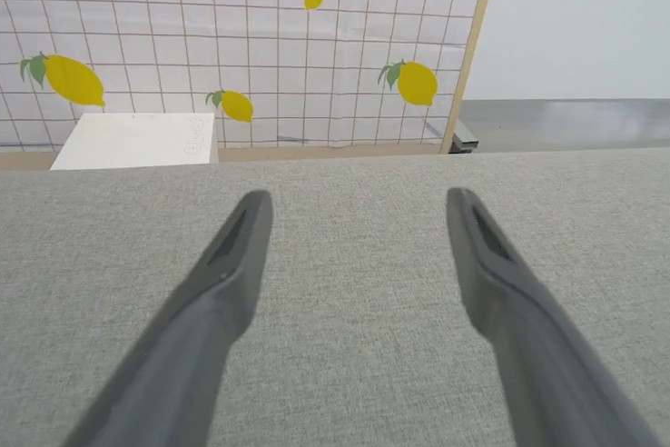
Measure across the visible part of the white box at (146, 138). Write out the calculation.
Physical size ≈ 23.3 cm
Opposite edges: (66, 141), (214, 137)
Apparent size = sqrt((214 - 66)^2 + (141 - 137)^2) = 148 px
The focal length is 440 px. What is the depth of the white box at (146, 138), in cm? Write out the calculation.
Distance from the camera = focal length * physical size / apparent size = 440 * 23.3 / 148 = 69.3 cm
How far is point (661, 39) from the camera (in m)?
1.115
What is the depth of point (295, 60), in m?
0.774
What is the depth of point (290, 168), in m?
0.318
